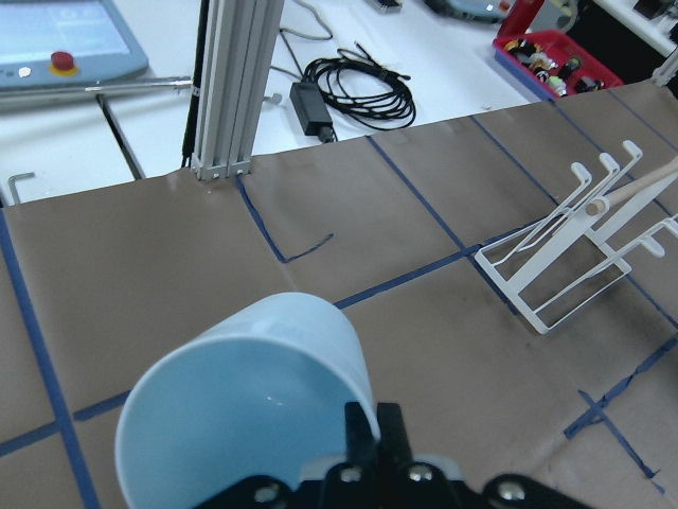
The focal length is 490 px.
What's the distance from my viewpoint to point (637,479)? (Unit: m) A rough figure will do. Leave out the unit.
0.53
What's the distance from my viewpoint to point (247,337)? (Unit: m) A rough figure will do. Leave out the unit.
0.14
What's the distance from my viewpoint to point (206,41)? (Unit: m) A rough figure will do. Leave out the unit.
0.48
